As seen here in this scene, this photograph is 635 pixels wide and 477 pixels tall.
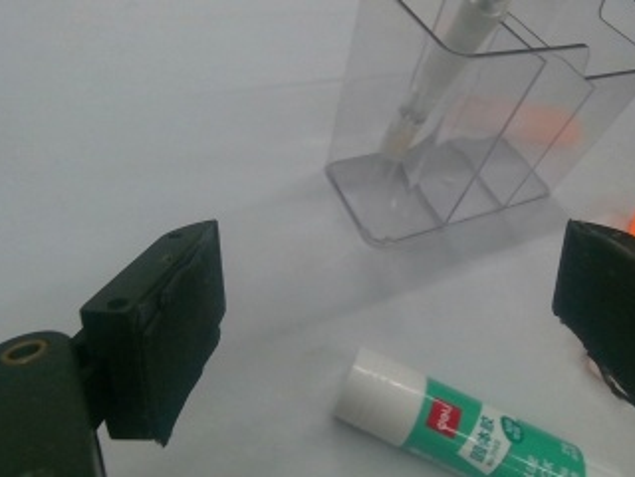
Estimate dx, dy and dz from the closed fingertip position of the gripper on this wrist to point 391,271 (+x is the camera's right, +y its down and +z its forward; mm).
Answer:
(18, 13, 89)

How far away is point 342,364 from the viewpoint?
169 mm

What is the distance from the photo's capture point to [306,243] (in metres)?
0.202

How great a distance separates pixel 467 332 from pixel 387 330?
3.6 cm

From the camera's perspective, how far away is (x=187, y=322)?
0.079 m

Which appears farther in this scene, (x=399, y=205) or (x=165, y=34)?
(x=165, y=34)

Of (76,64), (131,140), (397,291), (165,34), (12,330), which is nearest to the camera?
(12,330)

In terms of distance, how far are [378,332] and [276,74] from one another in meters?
0.183

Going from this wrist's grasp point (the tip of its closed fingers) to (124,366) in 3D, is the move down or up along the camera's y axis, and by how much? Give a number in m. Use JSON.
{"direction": "down", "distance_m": 0.017}

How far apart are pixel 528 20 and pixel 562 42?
2.4cm

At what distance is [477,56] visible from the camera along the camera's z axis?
12.5 centimetres

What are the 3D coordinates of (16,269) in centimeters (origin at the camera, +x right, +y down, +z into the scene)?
(-11.7, 1.2, 17.6)

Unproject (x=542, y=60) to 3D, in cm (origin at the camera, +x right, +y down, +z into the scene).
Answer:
(7.6, -6.0, 14.0)

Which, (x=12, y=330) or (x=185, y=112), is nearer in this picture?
(x=12, y=330)

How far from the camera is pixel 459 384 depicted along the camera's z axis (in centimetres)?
17.0

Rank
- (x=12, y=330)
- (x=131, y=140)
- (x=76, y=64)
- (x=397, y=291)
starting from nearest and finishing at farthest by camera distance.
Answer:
(x=12, y=330), (x=397, y=291), (x=131, y=140), (x=76, y=64)

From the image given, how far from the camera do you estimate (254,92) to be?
0.266 m

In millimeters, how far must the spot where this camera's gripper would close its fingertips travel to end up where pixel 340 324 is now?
77

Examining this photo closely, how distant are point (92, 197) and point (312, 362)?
125 mm

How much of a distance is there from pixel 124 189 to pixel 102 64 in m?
0.102

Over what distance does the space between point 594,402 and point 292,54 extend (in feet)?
0.875

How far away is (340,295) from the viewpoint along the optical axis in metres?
0.188

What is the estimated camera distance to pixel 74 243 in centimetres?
18.6

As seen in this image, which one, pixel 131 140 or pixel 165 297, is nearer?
pixel 165 297

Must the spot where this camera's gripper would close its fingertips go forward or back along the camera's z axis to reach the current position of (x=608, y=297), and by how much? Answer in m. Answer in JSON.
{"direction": "back", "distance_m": 0.033}

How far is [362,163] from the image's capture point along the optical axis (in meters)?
0.194

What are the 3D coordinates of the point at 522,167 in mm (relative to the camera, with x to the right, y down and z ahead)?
(98, -34, 199)
